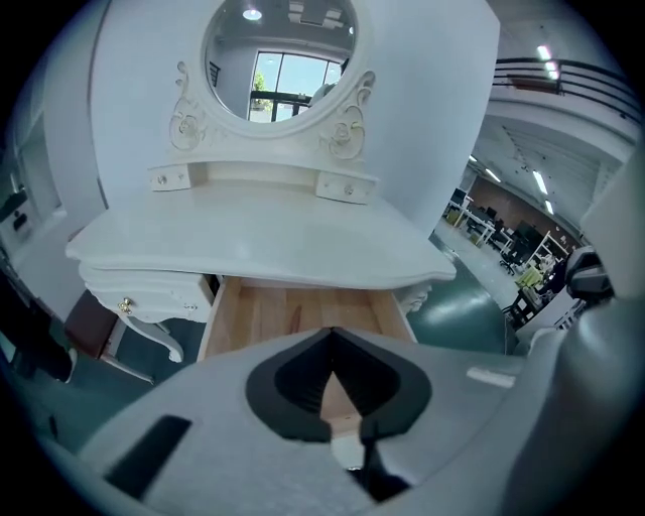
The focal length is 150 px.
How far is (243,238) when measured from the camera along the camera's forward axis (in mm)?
235

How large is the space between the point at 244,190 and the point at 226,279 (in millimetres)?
283

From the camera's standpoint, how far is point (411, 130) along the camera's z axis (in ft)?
1.45

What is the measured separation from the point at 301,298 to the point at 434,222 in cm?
84.9

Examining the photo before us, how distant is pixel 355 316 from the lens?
0.32 m

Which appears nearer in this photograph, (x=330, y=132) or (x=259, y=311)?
(x=259, y=311)

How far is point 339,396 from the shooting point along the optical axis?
19.6cm

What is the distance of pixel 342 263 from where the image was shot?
0.780ft

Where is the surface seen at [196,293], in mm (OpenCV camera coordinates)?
(-207, 57, 195)

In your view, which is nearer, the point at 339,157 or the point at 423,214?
the point at 339,157

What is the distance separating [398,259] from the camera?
276 millimetres

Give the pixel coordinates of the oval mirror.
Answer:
(280, 60)

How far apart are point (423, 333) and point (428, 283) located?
3.658ft

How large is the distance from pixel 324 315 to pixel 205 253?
24.6 centimetres

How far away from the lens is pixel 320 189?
422mm

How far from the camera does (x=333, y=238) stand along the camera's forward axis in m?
0.28

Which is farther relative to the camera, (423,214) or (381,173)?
(423,214)

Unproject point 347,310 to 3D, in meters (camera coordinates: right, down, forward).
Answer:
(0.047, 0.117, 0.326)
